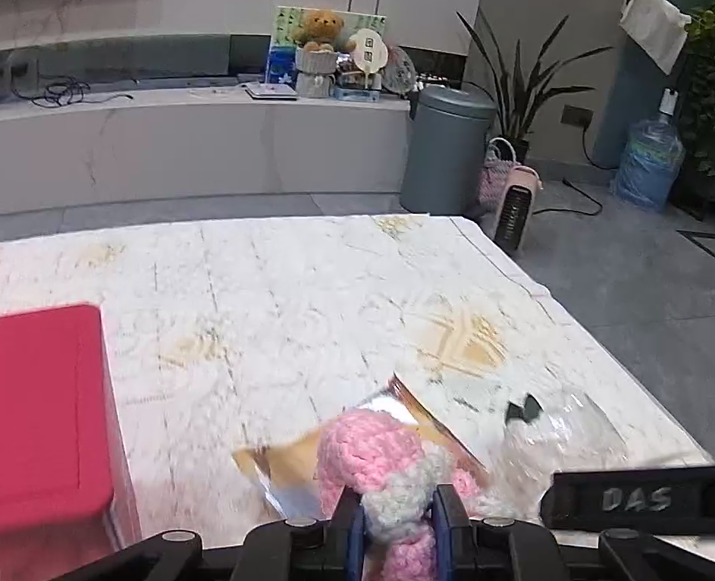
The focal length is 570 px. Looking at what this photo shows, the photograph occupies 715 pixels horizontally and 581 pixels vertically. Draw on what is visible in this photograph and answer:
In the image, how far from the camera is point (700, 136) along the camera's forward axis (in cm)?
222.8

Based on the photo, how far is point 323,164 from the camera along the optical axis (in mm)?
1805

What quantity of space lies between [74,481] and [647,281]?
178.9 centimetres

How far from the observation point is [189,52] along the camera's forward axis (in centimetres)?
174.6

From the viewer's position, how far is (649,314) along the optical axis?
4.702 ft

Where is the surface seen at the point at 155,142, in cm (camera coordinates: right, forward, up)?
(-61.2, 160.3, 46.0)

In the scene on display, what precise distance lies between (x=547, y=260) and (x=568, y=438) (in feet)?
4.713

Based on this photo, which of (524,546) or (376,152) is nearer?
(524,546)

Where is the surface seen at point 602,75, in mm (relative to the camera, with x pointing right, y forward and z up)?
(1032, 2173, 969)

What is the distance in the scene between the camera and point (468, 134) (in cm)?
164.4

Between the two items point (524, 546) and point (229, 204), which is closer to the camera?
point (524, 546)

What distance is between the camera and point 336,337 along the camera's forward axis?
1.452 feet

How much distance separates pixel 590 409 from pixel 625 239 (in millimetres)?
1843

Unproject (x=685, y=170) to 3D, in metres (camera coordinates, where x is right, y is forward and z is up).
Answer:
(1.545, 2.341, 0.626)

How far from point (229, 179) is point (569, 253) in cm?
109.6

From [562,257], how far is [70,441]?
1.678 metres

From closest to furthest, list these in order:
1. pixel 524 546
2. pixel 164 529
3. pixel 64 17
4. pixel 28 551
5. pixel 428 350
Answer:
pixel 524 546 → pixel 28 551 → pixel 164 529 → pixel 428 350 → pixel 64 17

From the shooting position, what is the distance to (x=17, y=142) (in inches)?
56.86

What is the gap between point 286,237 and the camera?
0.592 m

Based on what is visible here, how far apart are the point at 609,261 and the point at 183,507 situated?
5.585 ft

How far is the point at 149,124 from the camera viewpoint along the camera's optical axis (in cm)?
157.2

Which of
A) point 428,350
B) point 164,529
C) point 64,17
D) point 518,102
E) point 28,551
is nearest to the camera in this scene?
point 28,551

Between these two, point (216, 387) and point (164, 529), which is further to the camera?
point (216, 387)
